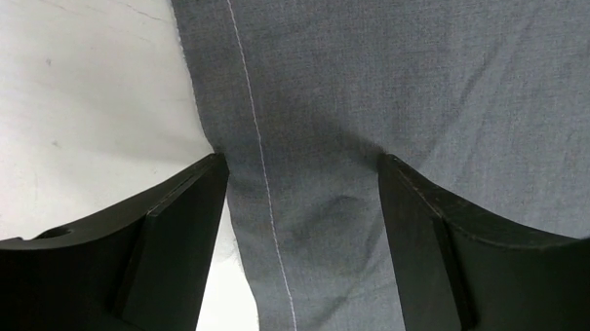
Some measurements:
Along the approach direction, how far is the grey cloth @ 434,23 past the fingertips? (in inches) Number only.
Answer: 1.1
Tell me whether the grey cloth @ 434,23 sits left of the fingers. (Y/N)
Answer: N.
